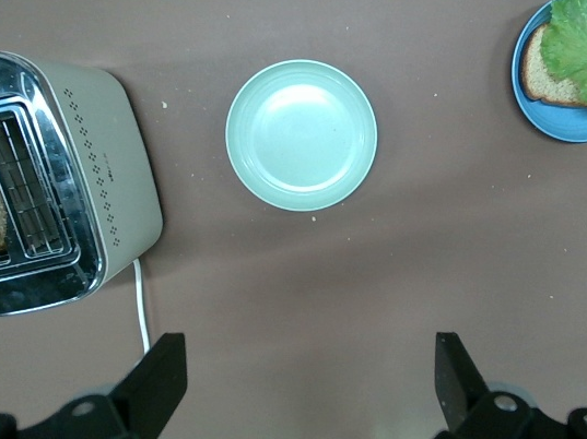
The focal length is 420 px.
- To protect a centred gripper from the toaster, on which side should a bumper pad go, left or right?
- Left.
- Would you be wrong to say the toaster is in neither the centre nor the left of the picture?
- Yes.
